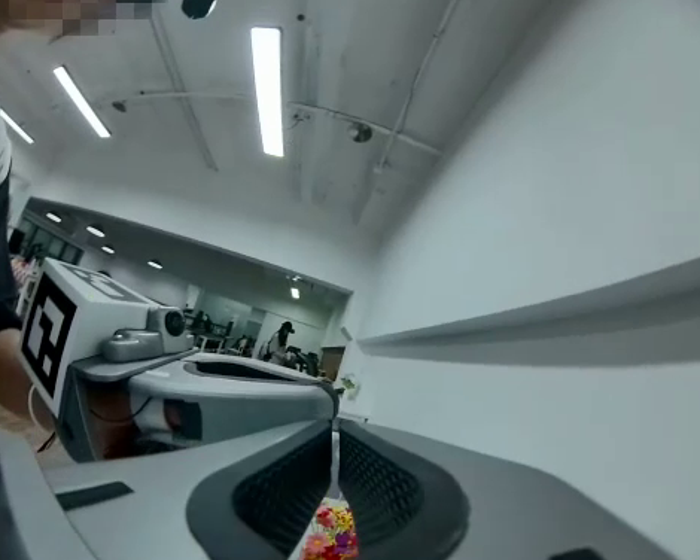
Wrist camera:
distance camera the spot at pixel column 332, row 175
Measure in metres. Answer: It's 2.841m away.
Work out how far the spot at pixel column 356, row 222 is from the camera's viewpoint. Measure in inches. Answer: About 134.5in.
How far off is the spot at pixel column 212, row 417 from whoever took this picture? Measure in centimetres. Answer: Estimated at 7.8cm.
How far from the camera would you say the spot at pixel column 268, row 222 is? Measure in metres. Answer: About 3.196m.
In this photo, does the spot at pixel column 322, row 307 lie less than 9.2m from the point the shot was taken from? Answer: yep
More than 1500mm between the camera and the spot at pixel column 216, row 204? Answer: yep
